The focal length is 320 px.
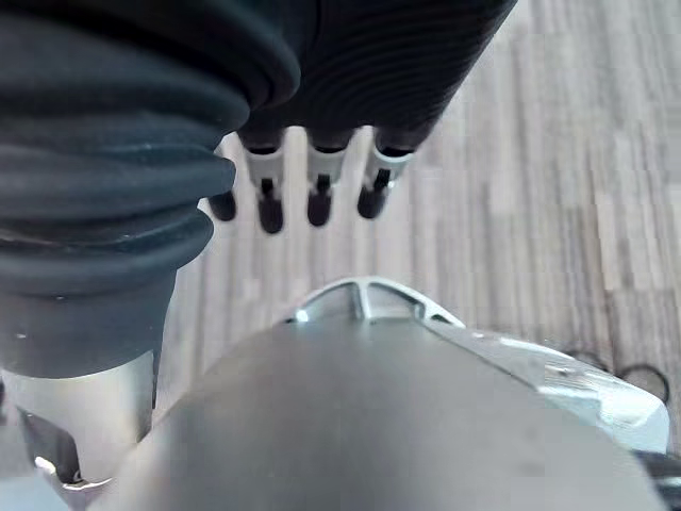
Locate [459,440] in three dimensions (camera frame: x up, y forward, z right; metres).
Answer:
(-0.043, 0.081, 0.032)

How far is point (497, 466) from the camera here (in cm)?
7.8

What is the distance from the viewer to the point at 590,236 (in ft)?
1.713

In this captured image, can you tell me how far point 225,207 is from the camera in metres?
0.152

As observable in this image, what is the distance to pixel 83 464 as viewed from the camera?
9.4 centimetres

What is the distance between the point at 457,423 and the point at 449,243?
1.797 ft

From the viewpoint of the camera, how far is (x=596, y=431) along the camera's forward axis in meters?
0.072

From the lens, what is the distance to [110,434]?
0.245 feet

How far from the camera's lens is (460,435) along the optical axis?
0.266ft

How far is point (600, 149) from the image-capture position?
54.2 cm

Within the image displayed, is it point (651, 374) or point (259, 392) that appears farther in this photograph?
point (651, 374)

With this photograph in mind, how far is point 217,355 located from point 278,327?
62.3 centimetres

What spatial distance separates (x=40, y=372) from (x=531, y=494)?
112 millimetres

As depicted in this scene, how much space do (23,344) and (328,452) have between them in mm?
68

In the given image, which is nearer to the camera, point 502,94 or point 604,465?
point 604,465

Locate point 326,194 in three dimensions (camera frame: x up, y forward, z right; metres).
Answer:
(0.033, 0.144, -0.003)

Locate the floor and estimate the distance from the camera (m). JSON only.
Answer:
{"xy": [553, 161], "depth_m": 0.562}

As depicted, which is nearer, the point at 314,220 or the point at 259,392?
the point at 259,392
